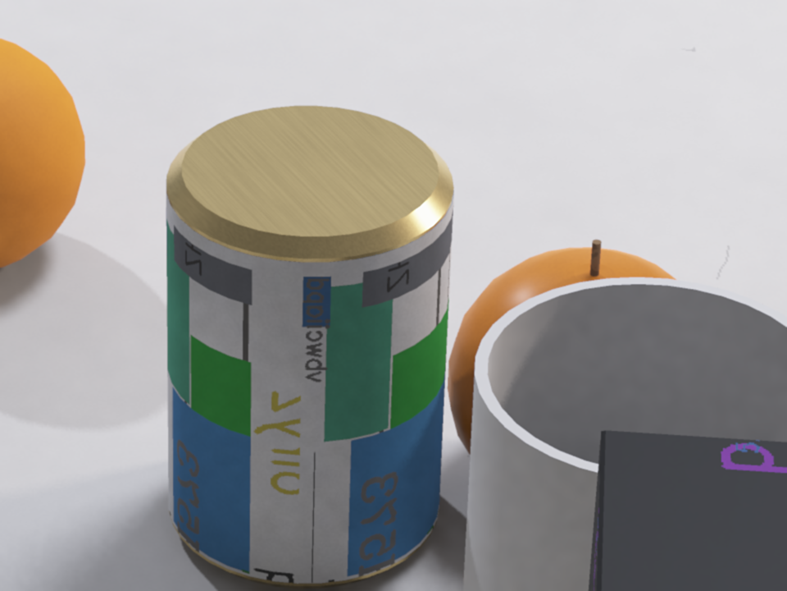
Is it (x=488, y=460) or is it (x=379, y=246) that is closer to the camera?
(x=488, y=460)

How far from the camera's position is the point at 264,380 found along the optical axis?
2.723 ft

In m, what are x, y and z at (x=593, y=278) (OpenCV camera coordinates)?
(0.054, -0.004, 0.872)

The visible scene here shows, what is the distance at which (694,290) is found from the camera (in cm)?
79.9

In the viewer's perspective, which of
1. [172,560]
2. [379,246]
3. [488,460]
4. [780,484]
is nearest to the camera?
[780,484]

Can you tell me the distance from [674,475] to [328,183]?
27.8 cm

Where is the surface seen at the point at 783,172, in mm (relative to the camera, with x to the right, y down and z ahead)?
(127, -40, 1061)

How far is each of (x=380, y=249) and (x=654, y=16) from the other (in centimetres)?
36.0

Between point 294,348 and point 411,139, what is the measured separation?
0.223ft

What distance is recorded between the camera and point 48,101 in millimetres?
969

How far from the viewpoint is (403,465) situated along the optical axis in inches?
33.69

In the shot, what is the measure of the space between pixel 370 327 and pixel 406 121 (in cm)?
26.6

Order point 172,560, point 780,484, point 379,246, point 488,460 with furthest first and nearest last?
point 172,560, point 379,246, point 488,460, point 780,484

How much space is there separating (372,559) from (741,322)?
130 mm

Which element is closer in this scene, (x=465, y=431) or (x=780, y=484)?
(x=780, y=484)

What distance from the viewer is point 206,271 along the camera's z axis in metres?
0.822

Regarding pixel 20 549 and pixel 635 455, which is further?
pixel 20 549

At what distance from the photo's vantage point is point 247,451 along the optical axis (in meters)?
0.844

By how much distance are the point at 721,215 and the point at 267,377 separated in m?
0.253

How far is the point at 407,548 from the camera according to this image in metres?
0.873

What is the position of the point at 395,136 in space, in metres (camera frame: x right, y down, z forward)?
(0.001, -0.041, 0.853)

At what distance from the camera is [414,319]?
2.732 ft

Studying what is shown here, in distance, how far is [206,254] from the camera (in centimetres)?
81.9
